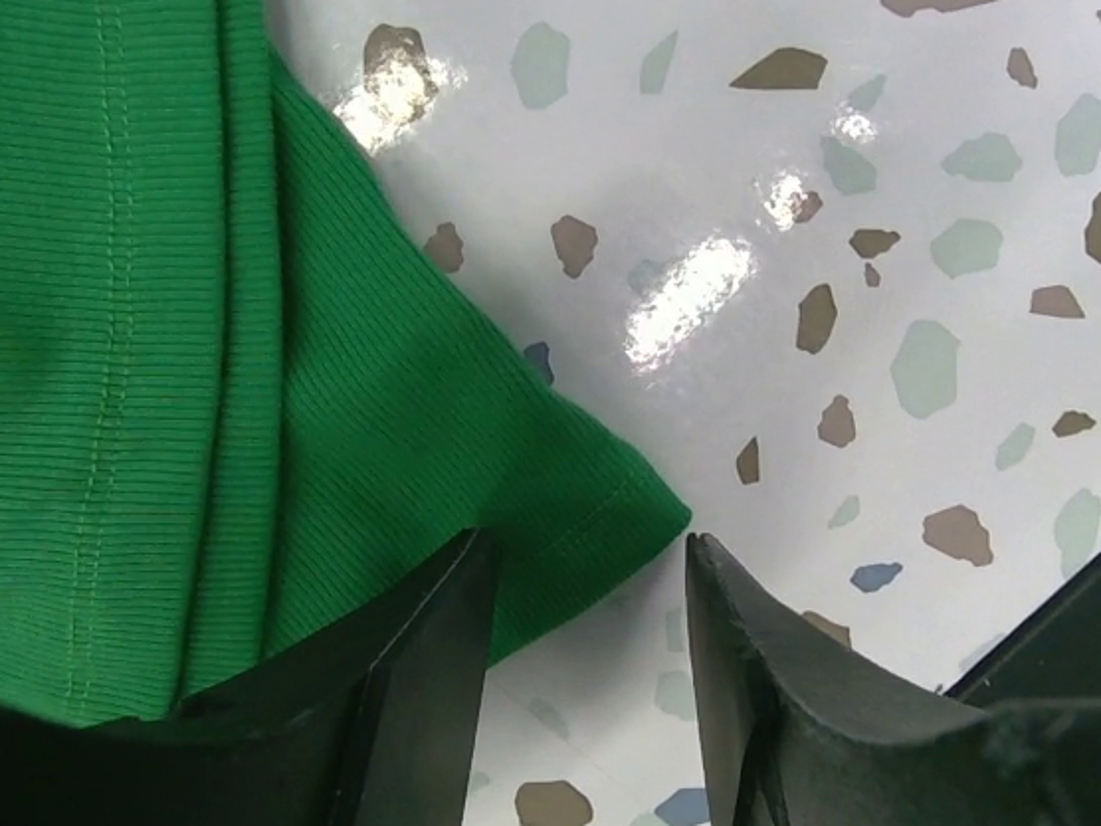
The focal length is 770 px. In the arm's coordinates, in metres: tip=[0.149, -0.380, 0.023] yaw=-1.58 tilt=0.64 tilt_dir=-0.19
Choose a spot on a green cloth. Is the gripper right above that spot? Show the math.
Green cloth: pixel (250, 409)
Spot straight below the gripper: (586, 542)
Gap right in the picture ~ -0.056 m
Gap up in the picture ~ 0.029 m
Picture right, in the arm's axes = (cos(yaw), sin(yaw)) = (cos(-1.58), sin(-1.58)) = (-0.009, -1.000)
Picture up, in the arm's axes = (-sin(yaw), cos(yaw)) = (1.000, -0.009)
Move = gap right * picture right + gap up * picture up = -0.056 * (-0.009, -1.000) + 0.029 * (1.000, -0.009) = (0.030, 0.056) m
Goal = tip + move = (0.149, -0.380) + (0.030, 0.056) = (0.179, -0.324) m
Length of the move = sqrt(0.030**2 + 0.056**2) = 0.064 m
Lined up (within 0.02 m)? 0.064 >= 0.02, so no
